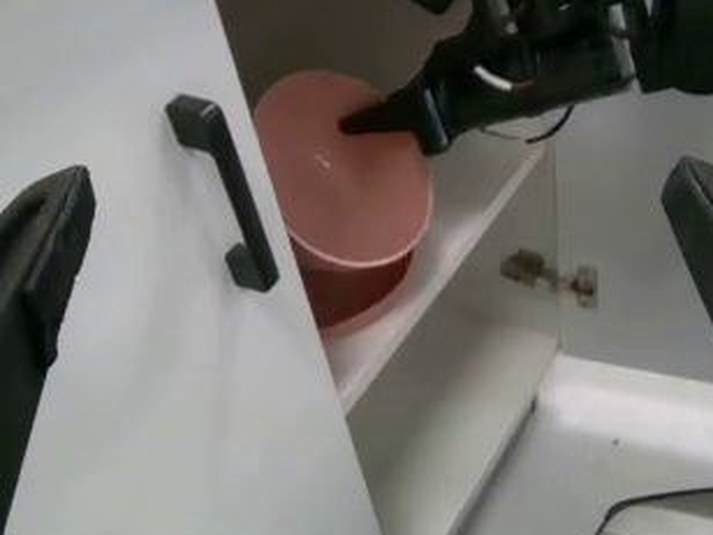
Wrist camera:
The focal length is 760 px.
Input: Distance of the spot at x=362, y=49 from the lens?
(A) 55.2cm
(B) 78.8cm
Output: B
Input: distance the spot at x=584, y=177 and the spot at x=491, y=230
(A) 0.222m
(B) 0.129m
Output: B
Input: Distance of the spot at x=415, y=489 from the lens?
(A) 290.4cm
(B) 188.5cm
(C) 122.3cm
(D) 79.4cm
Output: D
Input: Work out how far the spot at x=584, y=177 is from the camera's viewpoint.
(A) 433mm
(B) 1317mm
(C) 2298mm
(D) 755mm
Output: D
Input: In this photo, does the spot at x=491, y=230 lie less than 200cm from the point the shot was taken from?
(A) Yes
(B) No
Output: A
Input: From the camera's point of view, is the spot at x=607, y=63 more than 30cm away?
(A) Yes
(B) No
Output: A
